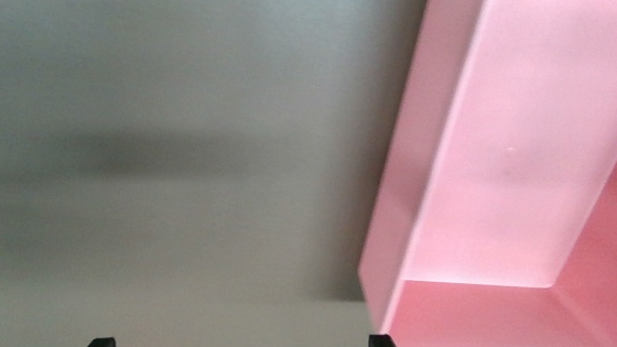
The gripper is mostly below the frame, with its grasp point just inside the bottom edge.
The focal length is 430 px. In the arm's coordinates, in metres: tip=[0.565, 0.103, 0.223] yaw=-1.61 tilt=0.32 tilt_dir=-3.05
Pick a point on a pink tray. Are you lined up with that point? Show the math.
Pink tray: at (490, 264)
Going straight down, the gripper lands at: (244, 146)
Error right in the picture ≈ 0.252 m
Error up in the picture ≈ -0.136 m
Picture right, in the arm's axes = (cos(yaw), sin(yaw)) = (cos(-1.61), sin(-1.61)) = (-0.039, -0.999)
Picture up, in the arm's axes = (-sin(yaw), cos(yaw)) = (0.999, -0.039)
Move = error right × picture right + error up × picture up = 0.252 × (-0.039, -0.999) + (-0.136) × (0.999, -0.039) = (-0.146, -0.246) m
Goal = tip + move = (0.565, 0.103) + (-0.146, -0.246) = (0.419, -0.143) m
Distance to move = √((-0.146)² + (-0.246)²) = 0.286 m
Lined up (within 0.02 m)? 0.286 ≥ 0.02, so no
